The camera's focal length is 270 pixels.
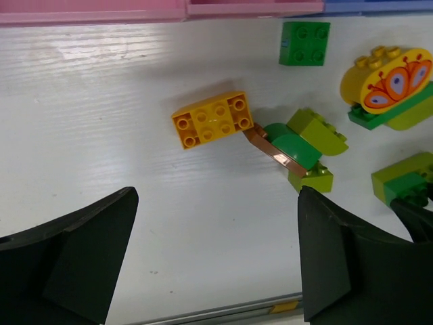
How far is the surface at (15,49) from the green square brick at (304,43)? about 21.8 cm
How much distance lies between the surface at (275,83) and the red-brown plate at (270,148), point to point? about 5.8 cm
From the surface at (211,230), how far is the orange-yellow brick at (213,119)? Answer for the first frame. about 13.2 cm
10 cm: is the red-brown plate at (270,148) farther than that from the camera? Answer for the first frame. yes
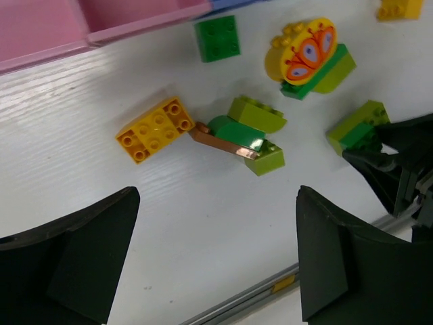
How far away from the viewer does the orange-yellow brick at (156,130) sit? about 22.9 cm
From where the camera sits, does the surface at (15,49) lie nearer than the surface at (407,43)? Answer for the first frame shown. yes
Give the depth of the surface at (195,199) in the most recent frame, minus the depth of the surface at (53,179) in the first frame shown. 4.8 cm
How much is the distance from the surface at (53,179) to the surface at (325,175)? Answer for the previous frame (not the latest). about 25.2 cm
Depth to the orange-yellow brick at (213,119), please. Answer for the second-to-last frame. about 21.9 cm
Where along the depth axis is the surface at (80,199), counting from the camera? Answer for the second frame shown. about 25.2 cm
